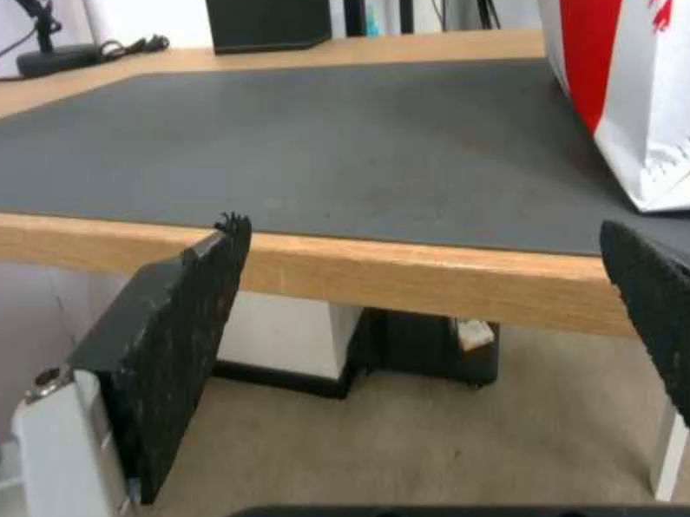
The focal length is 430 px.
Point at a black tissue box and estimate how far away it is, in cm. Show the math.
Position in the image: (266, 13)
Edge pixels: (209, 20), (329, 9)
Span in the image = sqrt((329 - 209)^2 + (20 - 9)^2) = 121 px
True span ≈ 23.0 cm
Depth = focal length * true span / span in the image = 430 * 23.0 / 121 = 81.7 cm
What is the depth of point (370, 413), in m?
1.20
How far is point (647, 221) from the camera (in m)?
0.23
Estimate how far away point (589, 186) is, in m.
0.27
